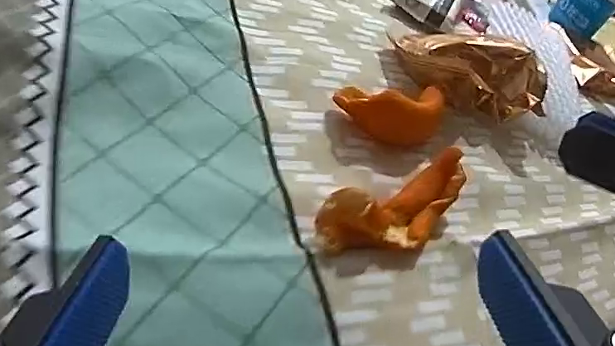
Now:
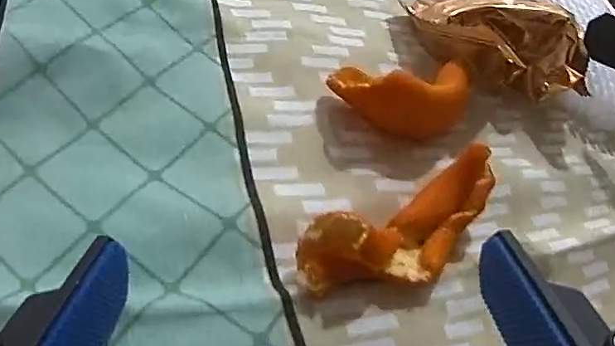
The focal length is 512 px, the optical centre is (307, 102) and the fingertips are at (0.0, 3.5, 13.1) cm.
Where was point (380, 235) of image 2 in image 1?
[380, 209]
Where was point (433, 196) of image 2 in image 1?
[417, 187]
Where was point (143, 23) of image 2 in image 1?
[185, 44]
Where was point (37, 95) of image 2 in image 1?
[103, 95]
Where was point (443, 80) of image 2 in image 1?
[425, 99]
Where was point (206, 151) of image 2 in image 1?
[241, 146]
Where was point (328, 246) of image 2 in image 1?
[340, 215]
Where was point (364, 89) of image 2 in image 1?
[364, 103]
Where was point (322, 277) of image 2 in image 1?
[336, 238]
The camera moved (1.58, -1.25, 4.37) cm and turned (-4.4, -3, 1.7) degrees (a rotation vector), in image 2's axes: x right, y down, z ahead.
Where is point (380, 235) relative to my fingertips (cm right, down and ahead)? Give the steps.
Same point in image 1: (380, 209)
Lens distortion: small
Without the rotation = (380, 209) rotated by (4.4, 3, -1.7) degrees = (409, 167)
Shift in y = 167 - 235 = -68 px
Pixels from centre = 167 - 102 = 65 px
Depth = (focal length * move down - pixels from centre * move ahead) / shift = (512 * (-1.25) - 65 * 4.37) / (-68) = (-640 - 284.05) / (-68) = -924.05 / (-68) = 13.6 cm
Right of the camera = (x - centre x) * depth / focal length = (380 - 307) * 13.6 / 512 = 1.9 cm
Down from the camera = (y - centre y) * depth / focal length = (235 - 102) * 13.6 / 512 = 3.5 cm
From the fingertips = (right, down, depth) - fingertips = (1.9, 3.5, 13.6) - (0.0, 3.5, 13.1) = (1.9, 0.0, 0.5) cm
Between the fingers? maybe
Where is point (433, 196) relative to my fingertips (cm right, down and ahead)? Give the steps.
Same point in image 1: (417, 187)
Lens distortion: small
Without the rotation = (417, 187) rotated by (4.4, 3, -1.7) degrees = (446, 144)
Shift in y = 144 - 196 = -52 px
Pixels from centre = 144 - 102 = 42 px
Depth = (focal length * move down - pixels from centre * move ahead) / shift = (512 * (-1.25) - 42 * 4.37) / (-52) = (-640 - 183.54) / (-52) = -823.54 / (-52) = 15.8 cm
Right of the camera = (x - centre x) * depth / focal length = (433 - 307) * 15.8 / 512 = 3.9 cm
Down from the camera = (y - centre y) * depth / focal length = (196 - 102) * 15.8 / 512 = 2.9 cm
From the fingertips = (right, down, depth) - fingertips = (3.9, 2.9, 15.8) - (0.0, 3.5, 13.1) = (3.9, -0.6, 2.7) cm
Between the fingers? no
